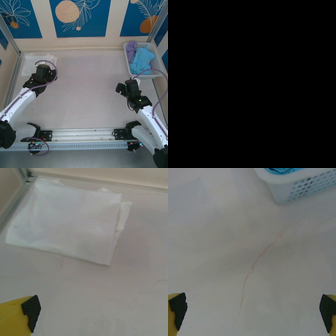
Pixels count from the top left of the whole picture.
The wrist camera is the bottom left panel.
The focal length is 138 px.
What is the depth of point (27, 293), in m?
0.286
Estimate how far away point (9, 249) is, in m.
0.335
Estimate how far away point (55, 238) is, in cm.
35.0
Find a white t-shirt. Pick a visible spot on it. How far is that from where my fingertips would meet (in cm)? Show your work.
Where the fingertips would meet: pixel (106, 303), depth ≈ 9.4 cm
White t-shirt: pixel (67, 224), depth ≈ 37.2 cm
Forward = object depth - fingertip depth = 37.2 - 9.4 = 27.8 cm
Right of the fingertips ≈ -10.1 cm
Down from the fingertips ≈ -11.0 cm
Total distance = √(forward² + right² + down²) = √(27.8² + (-10.1)² + (-11.0)²) = 31.6 cm
